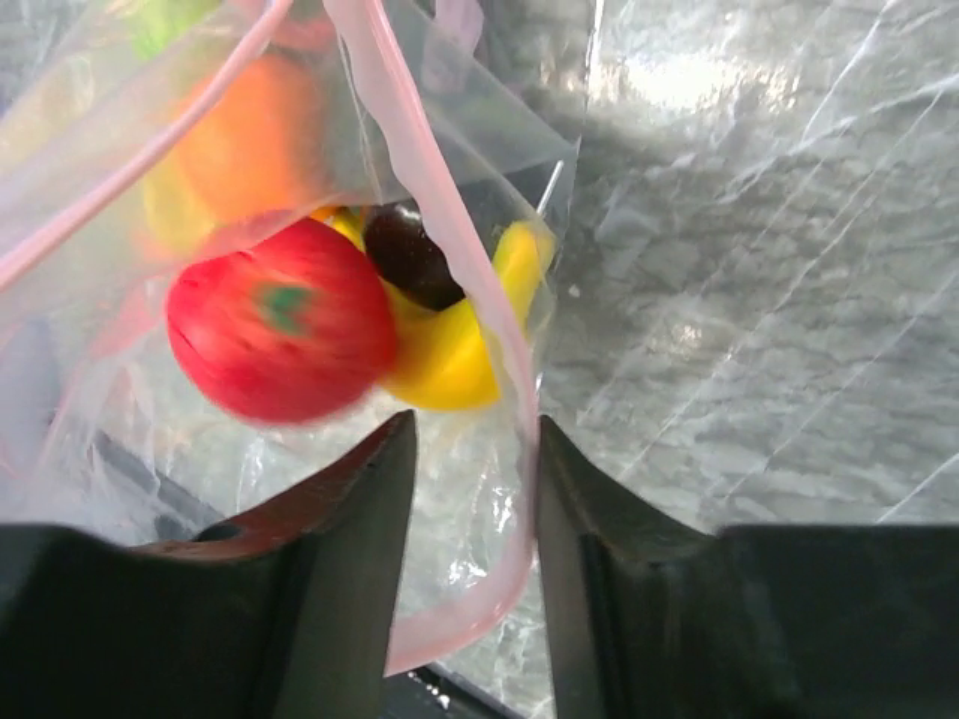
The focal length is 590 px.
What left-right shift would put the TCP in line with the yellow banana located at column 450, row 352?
Left 0.3 inches.

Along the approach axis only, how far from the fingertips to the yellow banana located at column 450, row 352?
1.5 inches.

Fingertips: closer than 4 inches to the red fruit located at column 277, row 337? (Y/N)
Y.

